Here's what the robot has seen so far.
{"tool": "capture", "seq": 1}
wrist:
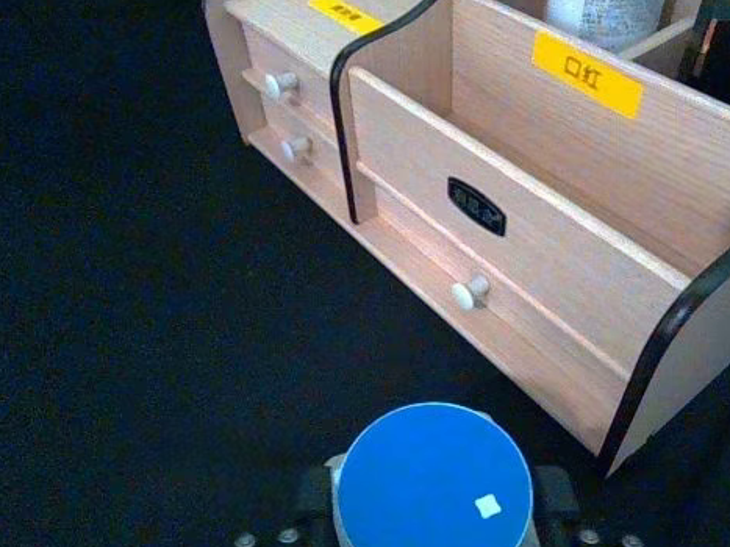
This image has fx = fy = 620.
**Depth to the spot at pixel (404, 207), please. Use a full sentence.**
The photo places the spot at pixel (404, 207) at a depth of 10.9 inches.

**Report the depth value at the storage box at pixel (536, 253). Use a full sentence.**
The z-distance from the camera to the storage box at pixel (536, 253) is 8.0 inches.

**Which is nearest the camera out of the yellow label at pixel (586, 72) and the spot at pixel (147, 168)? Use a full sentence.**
Depth-wise, of the yellow label at pixel (586, 72) and the spot at pixel (147, 168), the nearer is the yellow label at pixel (586, 72).

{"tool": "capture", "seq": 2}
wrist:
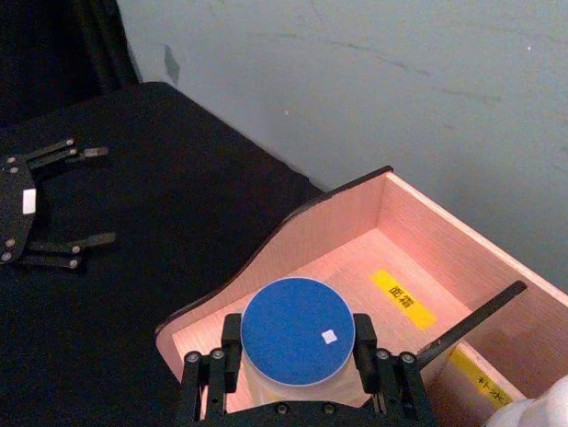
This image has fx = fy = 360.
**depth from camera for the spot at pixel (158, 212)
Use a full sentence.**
The photo places the spot at pixel (158, 212) at a depth of 17.4 inches.

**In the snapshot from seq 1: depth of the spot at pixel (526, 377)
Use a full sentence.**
Along the camera's viewing axis, the spot at pixel (526, 377) is 9.6 inches out.

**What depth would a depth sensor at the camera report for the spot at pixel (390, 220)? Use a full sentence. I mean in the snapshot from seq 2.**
The photo places the spot at pixel (390, 220) at a depth of 10.6 inches.

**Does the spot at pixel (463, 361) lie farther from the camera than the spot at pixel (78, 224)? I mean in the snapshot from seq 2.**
no

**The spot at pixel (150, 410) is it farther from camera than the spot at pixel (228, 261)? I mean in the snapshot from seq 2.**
no

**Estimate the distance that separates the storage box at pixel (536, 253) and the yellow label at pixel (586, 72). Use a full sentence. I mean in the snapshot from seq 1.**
From the storage box at pixel (536, 253) to the yellow label at pixel (586, 72) it is 2.8 inches.

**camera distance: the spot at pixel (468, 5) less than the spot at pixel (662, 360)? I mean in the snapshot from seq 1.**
no

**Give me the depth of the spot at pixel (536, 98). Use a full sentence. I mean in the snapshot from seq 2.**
The photo places the spot at pixel (536, 98) at a depth of 8.7 inches.

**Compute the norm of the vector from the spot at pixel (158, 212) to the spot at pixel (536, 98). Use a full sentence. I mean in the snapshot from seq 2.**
The distance separating the spot at pixel (158, 212) and the spot at pixel (536, 98) is roughly 15.2 inches.

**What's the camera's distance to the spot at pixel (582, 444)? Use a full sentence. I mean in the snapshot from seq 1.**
The camera sees the spot at pixel (582, 444) at a depth of 9.0 inches.

